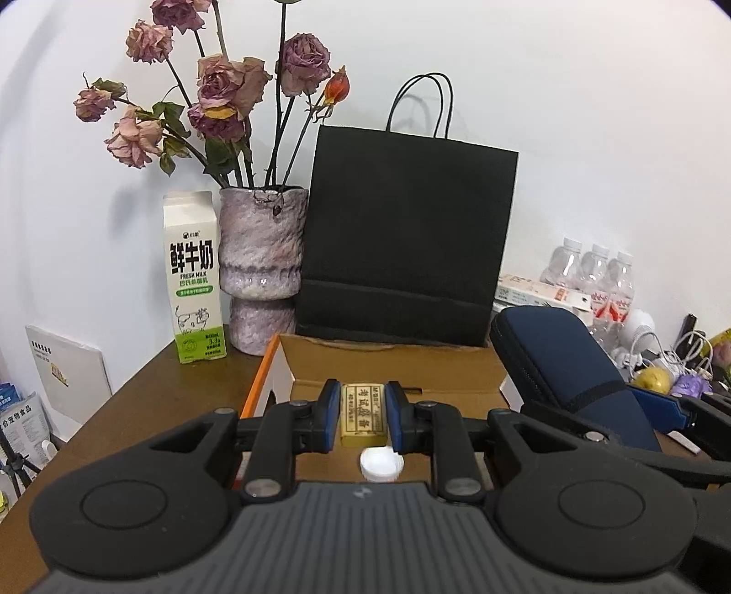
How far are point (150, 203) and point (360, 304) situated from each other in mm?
449

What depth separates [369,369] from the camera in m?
0.427

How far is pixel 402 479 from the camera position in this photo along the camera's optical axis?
296mm

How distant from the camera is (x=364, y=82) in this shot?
44.3 cm

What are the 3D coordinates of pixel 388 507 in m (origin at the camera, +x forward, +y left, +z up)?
(0.054, -0.005, -0.037)

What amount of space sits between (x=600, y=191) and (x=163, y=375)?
0.744m

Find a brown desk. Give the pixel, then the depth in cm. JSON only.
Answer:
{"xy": [151, 402], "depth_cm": 34.6}

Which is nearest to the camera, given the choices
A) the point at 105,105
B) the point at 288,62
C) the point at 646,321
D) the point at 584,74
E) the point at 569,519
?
the point at 569,519

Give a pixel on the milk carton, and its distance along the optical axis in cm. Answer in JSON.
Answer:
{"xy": [194, 279], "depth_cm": 40.7}

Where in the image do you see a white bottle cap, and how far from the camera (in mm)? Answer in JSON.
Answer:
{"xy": [382, 464], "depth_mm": 292}

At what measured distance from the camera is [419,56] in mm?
420

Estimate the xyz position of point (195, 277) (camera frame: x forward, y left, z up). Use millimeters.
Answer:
(407, 220, 36)

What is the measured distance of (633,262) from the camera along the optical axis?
1.615 feet

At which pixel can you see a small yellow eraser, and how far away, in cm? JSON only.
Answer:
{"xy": [362, 415], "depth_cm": 13.0}

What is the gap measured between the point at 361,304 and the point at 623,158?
533 mm

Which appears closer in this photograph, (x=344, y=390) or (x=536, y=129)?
(x=344, y=390)

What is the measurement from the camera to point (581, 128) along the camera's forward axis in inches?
16.85

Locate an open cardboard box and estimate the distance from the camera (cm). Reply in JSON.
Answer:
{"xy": [393, 366], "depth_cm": 42.6}

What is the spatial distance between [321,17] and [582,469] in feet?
2.030

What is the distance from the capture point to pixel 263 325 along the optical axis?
1.539 ft

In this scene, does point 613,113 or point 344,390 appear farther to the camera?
point 613,113

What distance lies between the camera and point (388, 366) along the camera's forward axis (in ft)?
1.396
